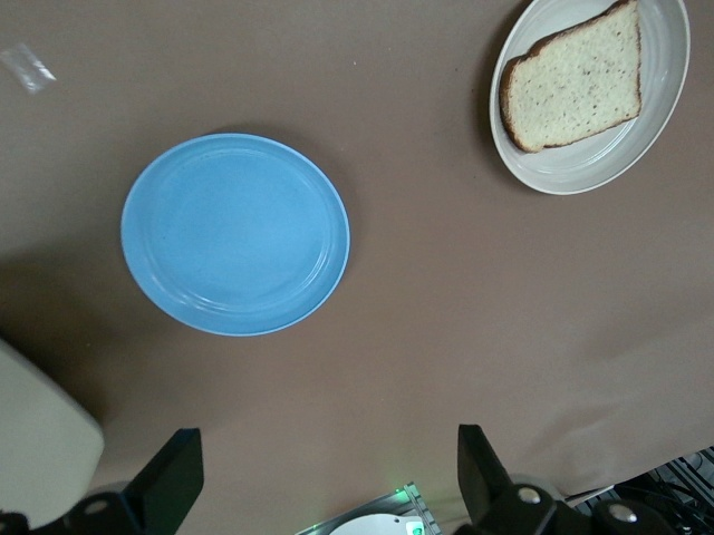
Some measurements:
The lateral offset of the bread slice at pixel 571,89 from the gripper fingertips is 205 mm right.
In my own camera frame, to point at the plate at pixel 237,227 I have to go up.
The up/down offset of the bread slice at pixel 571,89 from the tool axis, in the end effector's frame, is 210 mm up.
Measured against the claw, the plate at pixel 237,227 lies left.
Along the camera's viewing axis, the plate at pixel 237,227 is 400 mm out.
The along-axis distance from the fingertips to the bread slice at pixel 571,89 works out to 252 mm.
